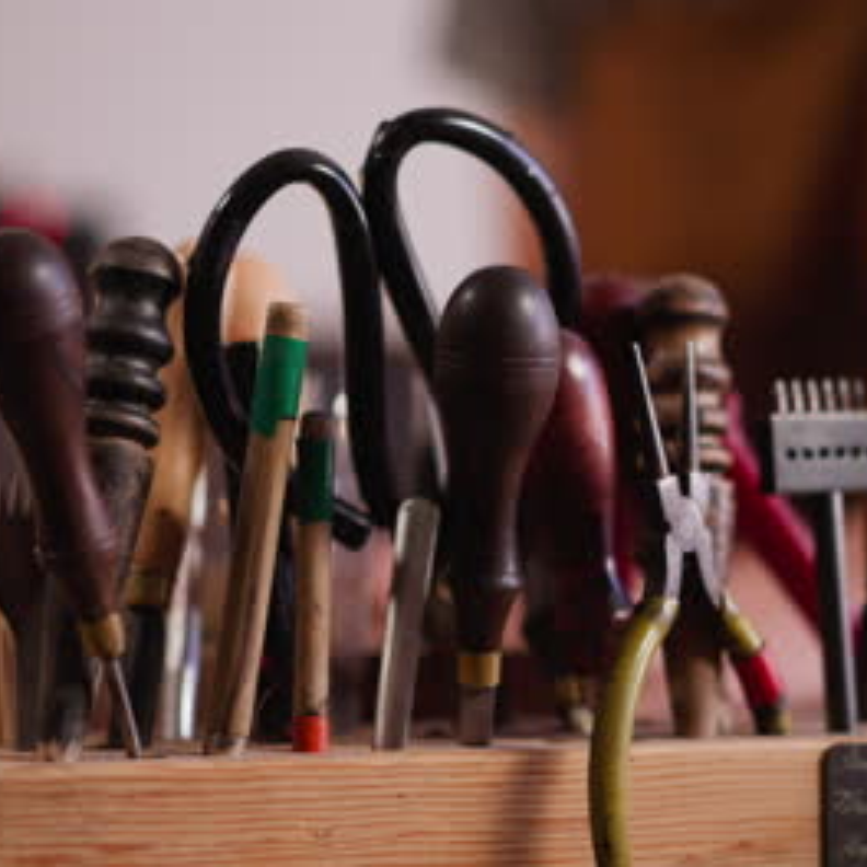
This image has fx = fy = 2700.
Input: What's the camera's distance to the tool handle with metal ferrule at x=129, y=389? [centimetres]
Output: 60.3
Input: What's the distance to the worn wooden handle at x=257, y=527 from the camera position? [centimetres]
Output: 61.4
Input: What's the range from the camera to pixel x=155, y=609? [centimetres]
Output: 64.4
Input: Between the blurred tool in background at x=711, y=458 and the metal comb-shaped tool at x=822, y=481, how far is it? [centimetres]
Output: 3.4
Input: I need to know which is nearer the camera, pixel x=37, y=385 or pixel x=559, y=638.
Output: pixel x=37, y=385
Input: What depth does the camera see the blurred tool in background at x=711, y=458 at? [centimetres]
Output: 65.1
